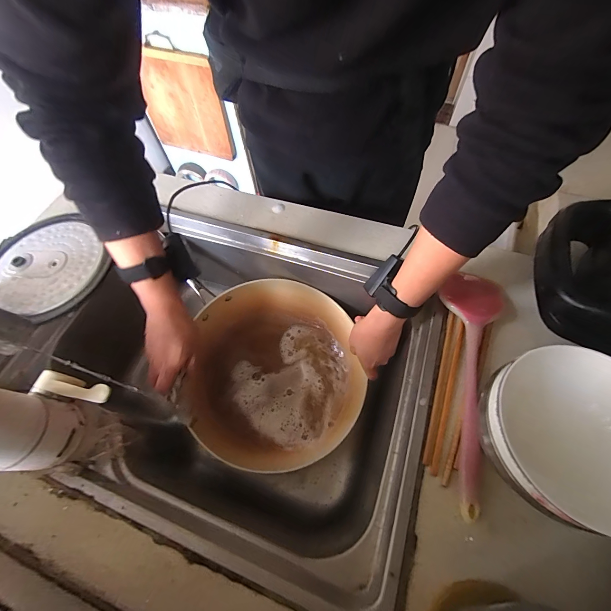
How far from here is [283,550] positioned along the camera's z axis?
32.6 centimetres

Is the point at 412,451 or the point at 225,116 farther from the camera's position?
the point at 225,116

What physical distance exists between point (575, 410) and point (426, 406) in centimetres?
14.1

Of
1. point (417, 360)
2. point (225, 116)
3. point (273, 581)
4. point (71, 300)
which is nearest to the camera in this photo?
point (273, 581)

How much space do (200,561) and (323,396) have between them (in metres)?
0.297

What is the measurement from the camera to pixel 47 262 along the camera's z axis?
494mm

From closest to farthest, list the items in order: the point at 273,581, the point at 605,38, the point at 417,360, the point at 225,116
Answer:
the point at 605,38, the point at 273,581, the point at 417,360, the point at 225,116

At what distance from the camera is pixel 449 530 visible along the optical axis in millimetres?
314

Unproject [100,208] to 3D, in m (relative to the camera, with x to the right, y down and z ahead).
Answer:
(-0.224, -0.106, 0.323)

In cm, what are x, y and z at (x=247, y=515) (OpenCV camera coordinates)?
(-8.9, 32.1, 45.3)

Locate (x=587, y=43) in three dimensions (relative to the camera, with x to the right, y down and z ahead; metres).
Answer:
(0.175, -0.162, 0.183)

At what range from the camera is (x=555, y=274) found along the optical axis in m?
0.353

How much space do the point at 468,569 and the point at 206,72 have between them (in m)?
1.457

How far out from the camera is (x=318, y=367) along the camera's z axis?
1.892 ft

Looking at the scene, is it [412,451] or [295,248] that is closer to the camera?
[412,451]

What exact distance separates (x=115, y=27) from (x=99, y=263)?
34.7cm

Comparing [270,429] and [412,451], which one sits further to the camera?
[270,429]

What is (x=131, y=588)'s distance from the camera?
0.994ft

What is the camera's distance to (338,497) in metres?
0.480

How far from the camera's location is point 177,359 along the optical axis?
16.84 inches

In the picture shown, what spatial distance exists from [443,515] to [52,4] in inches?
21.57

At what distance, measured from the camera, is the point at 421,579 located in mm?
297

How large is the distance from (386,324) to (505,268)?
311mm
